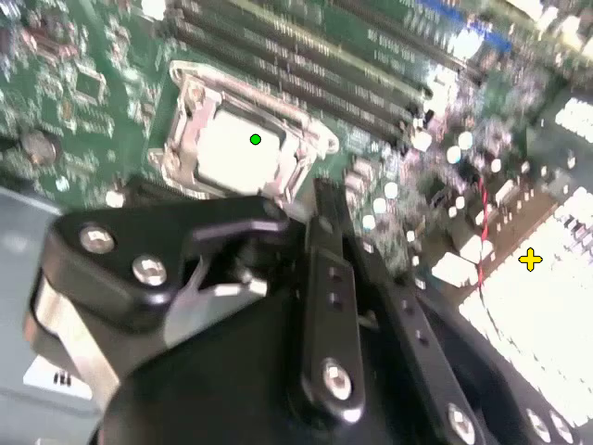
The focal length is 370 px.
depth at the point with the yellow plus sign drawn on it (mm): 180
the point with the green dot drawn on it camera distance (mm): 171
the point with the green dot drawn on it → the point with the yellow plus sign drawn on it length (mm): 146
